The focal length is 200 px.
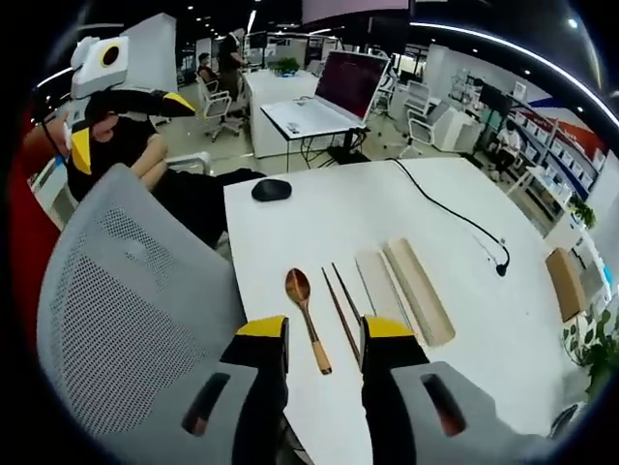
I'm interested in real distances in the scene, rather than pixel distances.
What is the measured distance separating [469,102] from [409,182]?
187.90 inches

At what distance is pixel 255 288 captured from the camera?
328 mm

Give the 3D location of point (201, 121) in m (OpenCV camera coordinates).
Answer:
(-2.197, -1.969, 3.001)

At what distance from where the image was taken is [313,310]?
12.31 inches

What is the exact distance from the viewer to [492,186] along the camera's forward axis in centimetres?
72.6

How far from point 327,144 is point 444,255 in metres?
2.097

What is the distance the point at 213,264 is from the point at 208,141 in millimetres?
2813

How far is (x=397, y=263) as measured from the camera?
37.4 centimetres

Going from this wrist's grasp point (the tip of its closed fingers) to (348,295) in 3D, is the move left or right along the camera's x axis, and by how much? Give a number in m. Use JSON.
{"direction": "right", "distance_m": 0.039}

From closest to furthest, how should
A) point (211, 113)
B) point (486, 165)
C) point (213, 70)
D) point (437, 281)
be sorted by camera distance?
point (437, 281), point (211, 113), point (213, 70), point (486, 165)

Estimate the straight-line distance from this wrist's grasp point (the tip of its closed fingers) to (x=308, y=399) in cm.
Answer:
20.8

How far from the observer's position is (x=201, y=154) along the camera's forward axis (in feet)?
2.707

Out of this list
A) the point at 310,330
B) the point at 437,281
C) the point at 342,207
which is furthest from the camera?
the point at 342,207

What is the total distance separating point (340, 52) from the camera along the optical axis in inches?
22.84

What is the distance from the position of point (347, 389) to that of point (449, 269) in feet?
1.075

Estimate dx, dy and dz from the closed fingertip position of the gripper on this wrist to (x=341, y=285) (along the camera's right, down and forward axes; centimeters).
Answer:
(2.9, 4.7, 22.0)

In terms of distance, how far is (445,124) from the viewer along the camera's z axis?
8.816 feet

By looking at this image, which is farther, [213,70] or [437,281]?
[213,70]

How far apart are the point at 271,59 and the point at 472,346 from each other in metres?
4.838

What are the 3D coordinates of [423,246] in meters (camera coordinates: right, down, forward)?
(0.238, 0.045, 0.426)

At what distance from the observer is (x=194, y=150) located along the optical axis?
7.376 ft

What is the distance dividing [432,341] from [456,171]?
2.504 ft

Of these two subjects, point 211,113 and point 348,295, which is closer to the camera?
point 348,295

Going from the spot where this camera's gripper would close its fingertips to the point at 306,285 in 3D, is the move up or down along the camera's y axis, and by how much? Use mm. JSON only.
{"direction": "down", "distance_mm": 42}

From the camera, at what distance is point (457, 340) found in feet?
0.896

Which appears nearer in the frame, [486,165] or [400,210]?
[400,210]

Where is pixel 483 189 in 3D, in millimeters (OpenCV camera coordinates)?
(724, -166, 680)
